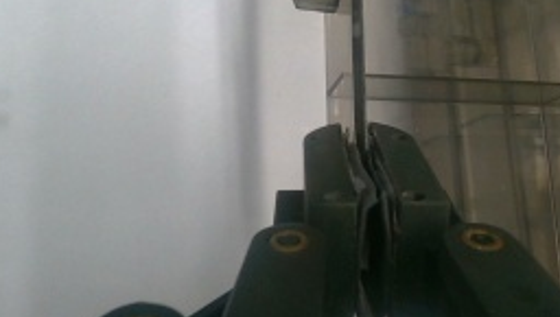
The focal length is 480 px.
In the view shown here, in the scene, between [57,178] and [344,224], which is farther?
[57,178]

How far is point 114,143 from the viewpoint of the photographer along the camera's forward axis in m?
0.193

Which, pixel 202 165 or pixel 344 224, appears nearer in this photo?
pixel 344 224

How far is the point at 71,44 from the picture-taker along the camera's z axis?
0.648 feet

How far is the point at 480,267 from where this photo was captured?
0.067 meters

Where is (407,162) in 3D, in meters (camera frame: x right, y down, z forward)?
(0.025, 0.001, 0.091)

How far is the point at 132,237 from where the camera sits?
0.617 feet

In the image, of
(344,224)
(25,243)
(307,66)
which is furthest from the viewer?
(307,66)

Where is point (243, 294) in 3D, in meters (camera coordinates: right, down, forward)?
(-0.005, 0.018, 0.066)

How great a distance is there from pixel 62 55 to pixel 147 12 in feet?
0.126

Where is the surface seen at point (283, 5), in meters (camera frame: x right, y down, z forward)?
(0.002, -0.069, 0.210)

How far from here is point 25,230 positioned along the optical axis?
0.185 m

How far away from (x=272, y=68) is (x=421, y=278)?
0.459ft

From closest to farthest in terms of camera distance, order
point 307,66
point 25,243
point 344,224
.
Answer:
point 344,224
point 25,243
point 307,66

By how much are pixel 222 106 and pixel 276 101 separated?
23 millimetres

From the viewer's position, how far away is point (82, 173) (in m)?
0.190

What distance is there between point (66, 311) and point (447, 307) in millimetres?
155

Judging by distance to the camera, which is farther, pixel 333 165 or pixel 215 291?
pixel 215 291

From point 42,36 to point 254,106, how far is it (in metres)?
0.090

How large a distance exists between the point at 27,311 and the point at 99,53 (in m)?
0.101

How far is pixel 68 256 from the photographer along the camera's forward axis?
0.606ft

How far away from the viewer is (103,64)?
19.8cm

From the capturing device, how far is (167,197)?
19.2 centimetres
